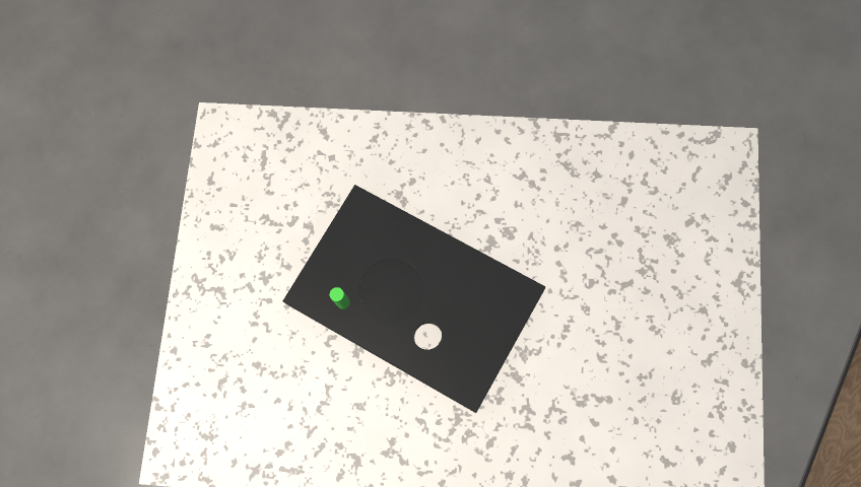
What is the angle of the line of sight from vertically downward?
16 degrees
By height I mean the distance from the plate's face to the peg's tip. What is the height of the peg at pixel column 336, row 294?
3.1 centimetres
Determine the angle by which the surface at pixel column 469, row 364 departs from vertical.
90 degrees
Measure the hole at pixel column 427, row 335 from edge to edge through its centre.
2.2 centimetres
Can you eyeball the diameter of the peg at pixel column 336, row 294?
1.1 centimetres
